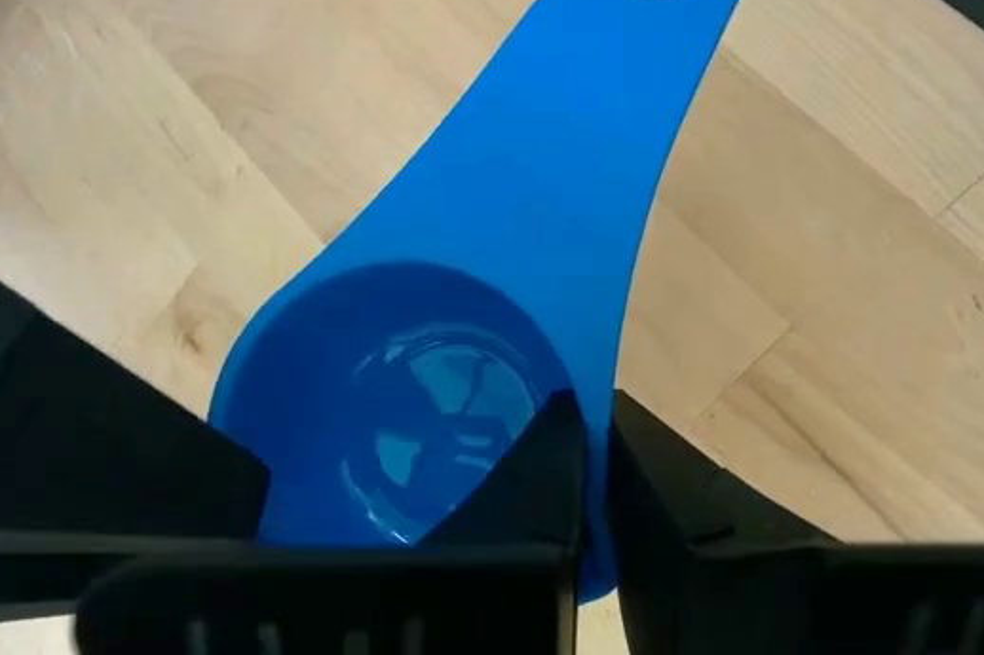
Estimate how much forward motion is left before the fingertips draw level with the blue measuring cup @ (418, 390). ~17 mm
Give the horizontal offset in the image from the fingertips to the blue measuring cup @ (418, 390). Left: 34 mm
